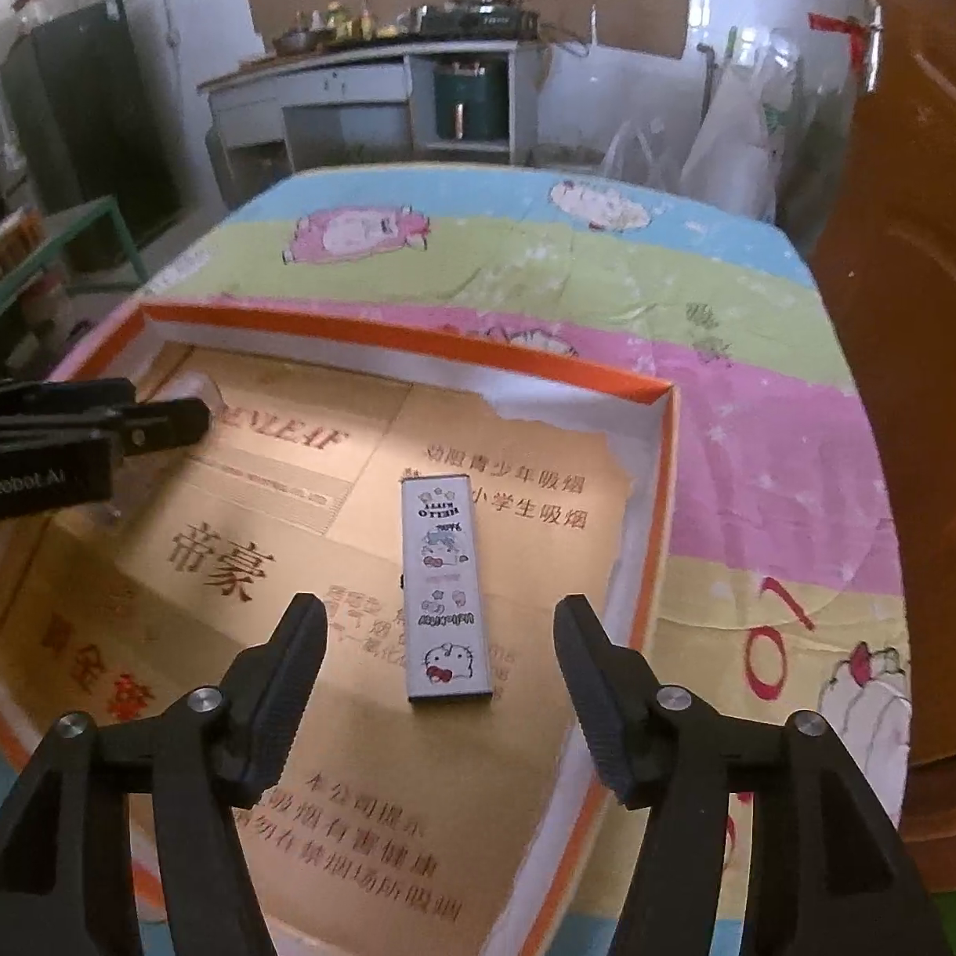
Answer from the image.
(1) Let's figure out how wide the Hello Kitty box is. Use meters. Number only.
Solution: 0.024
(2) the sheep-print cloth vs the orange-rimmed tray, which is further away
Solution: sheep-print cloth
